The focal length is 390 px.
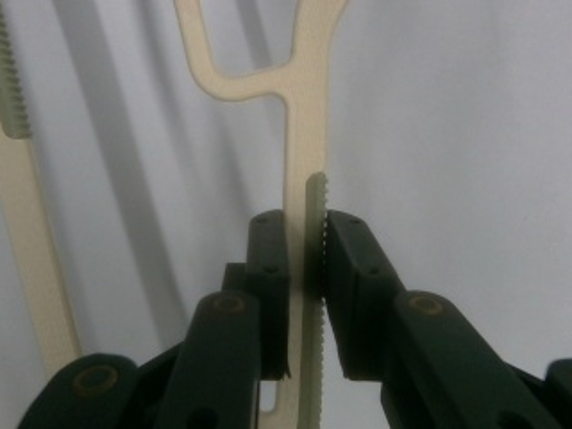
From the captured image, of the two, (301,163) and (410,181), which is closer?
(301,163)

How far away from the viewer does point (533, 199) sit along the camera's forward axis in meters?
0.185

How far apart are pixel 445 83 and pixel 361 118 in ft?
0.132

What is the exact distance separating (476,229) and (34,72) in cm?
19.0

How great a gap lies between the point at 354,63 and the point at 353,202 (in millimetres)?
56

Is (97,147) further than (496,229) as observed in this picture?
No

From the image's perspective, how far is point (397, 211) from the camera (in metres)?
0.170

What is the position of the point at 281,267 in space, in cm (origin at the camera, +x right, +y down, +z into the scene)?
(-0.1, 1.0, 7.3)

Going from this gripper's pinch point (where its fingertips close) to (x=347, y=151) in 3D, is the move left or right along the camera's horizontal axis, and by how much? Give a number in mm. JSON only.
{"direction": "right", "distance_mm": 22}

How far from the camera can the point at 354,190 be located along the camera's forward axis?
164mm

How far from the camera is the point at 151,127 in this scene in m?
0.142

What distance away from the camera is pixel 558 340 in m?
0.202

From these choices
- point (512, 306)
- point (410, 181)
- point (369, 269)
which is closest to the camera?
point (369, 269)

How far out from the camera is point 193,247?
0.503ft

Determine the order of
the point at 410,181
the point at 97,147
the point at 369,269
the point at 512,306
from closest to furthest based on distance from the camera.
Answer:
the point at 369,269 → the point at 97,147 → the point at 410,181 → the point at 512,306

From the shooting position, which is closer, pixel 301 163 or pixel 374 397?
pixel 301 163

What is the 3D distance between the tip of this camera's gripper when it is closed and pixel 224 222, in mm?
50

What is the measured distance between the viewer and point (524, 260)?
7.47 inches

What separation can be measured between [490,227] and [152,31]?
16.5 cm

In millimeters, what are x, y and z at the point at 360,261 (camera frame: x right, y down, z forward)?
(14, 9, 74)

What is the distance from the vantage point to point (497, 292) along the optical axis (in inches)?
7.45

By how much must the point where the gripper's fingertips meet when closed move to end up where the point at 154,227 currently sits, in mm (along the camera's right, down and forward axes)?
(-54, -1, 36)

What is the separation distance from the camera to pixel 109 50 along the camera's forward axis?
0.443ft

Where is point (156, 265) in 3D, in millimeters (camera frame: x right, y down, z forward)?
(-51, 20, 151)

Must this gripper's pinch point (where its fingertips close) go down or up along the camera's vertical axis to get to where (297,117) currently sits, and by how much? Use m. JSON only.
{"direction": "up", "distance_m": 0.028}

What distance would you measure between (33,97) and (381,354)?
140 millimetres

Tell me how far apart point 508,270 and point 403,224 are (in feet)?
0.201
